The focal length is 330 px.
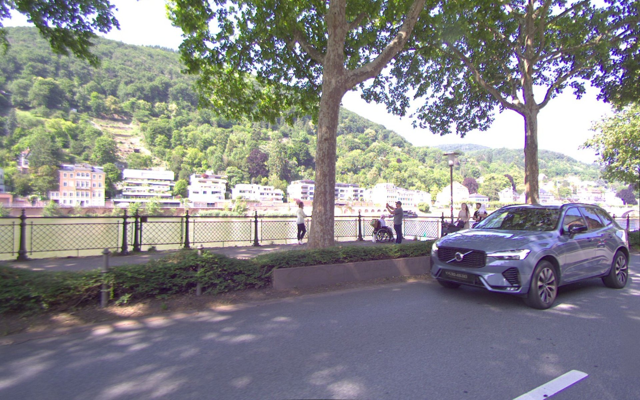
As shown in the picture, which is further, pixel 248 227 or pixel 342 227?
pixel 342 227

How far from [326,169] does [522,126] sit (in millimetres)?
10095

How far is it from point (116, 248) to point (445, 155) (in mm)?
12372

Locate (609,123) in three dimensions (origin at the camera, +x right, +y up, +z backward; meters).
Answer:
(27.74, 7.33, -31.68)

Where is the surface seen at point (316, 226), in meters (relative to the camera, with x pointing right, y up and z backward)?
(-0.17, -0.61, -8.71)

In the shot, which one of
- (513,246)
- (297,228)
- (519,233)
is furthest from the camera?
(297,228)

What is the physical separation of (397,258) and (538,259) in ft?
9.28

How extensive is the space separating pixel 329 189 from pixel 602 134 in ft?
118

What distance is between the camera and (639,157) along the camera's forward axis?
28.9 m

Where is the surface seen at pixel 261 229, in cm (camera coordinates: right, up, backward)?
(-235, -102, -1272)

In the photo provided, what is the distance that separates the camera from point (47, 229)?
883 centimetres

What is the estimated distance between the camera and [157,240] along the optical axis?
1090 cm

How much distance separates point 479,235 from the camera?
5855 millimetres

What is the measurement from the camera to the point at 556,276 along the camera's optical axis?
5.35 meters

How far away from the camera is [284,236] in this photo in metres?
13.3

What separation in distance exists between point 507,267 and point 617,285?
10.1 feet

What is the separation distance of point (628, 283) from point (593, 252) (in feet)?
4.70

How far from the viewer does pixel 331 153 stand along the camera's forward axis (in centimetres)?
878

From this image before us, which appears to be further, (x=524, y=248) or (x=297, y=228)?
(x=297, y=228)

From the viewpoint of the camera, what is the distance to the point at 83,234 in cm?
920

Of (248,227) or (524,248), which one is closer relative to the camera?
(524,248)

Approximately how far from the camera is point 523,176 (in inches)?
551

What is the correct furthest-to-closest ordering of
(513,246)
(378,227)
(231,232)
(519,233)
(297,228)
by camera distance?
(378,227) > (297,228) > (231,232) > (519,233) > (513,246)
